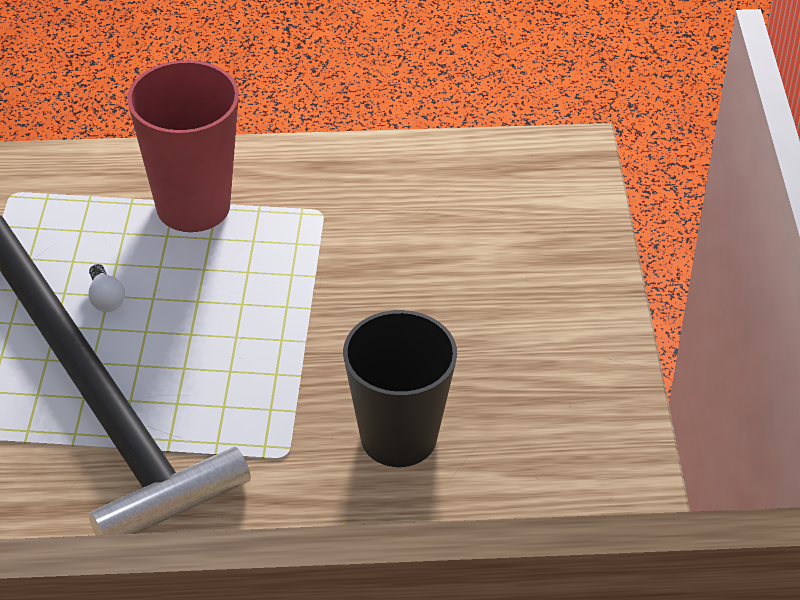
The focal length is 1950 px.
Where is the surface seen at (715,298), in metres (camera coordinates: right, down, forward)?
(0.271, -0.001, 1.673)

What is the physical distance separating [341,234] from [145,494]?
1.010ft

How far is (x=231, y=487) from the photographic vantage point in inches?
52.69

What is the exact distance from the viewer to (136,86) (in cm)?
147.1

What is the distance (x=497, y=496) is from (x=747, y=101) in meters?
0.398

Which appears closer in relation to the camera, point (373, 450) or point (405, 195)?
point (373, 450)

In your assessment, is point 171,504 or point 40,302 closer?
point 171,504

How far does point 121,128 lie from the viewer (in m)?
2.961

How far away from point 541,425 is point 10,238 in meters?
0.430

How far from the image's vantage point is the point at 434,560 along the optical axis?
809 millimetres

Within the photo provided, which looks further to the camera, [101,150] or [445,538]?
[101,150]

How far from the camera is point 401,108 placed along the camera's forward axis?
299.9 centimetres

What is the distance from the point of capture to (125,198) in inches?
61.05

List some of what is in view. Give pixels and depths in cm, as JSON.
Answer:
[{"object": "bulb", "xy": [105, 290], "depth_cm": 144.6}]

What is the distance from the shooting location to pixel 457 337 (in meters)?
1.454

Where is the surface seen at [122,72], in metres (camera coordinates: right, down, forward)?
(-0.434, -0.356, 3.051)

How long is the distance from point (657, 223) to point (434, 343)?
1.529 m

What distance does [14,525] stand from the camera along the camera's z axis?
133.0 cm
